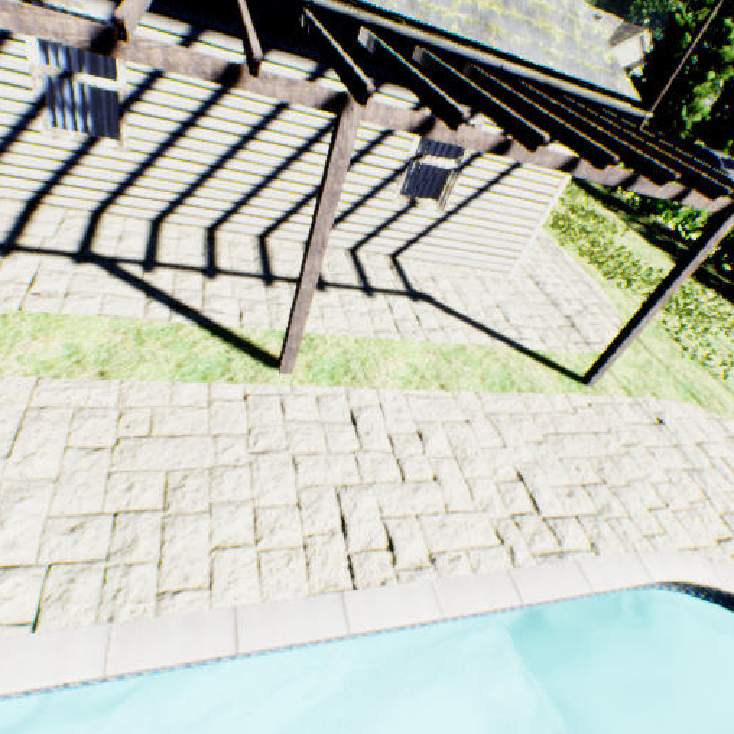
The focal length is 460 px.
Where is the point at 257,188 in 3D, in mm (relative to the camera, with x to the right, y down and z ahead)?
(-1683, -2751, 7076)

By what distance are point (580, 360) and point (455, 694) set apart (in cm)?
530

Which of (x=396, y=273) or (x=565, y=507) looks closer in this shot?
(x=565, y=507)

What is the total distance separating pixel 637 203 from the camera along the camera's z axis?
1611 cm

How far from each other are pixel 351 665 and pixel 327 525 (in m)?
1.55

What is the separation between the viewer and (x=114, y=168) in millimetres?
6408

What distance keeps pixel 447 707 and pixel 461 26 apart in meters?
8.90

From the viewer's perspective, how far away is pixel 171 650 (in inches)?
125

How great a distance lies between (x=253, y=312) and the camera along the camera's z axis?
20.2 feet

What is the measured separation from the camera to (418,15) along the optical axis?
19.1 feet

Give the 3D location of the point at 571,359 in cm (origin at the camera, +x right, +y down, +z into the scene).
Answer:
(342, -13, 775)

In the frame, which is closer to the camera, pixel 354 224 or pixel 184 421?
pixel 184 421

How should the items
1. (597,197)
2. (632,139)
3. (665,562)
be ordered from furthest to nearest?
(597,197) → (632,139) → (665,562)

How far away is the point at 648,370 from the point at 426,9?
672 cm

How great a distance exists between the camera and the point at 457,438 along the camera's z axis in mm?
5564

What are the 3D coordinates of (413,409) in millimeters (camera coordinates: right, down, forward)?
(578, 525, 5708)

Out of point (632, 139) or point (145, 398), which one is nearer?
point (145, 398)

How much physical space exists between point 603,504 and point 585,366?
114 inches

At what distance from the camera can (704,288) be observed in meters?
12.5

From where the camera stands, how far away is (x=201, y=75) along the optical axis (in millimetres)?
3277

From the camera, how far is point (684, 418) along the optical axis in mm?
7421

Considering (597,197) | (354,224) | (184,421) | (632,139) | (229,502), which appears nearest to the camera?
(229,502)

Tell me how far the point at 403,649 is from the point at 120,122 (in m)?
7.21
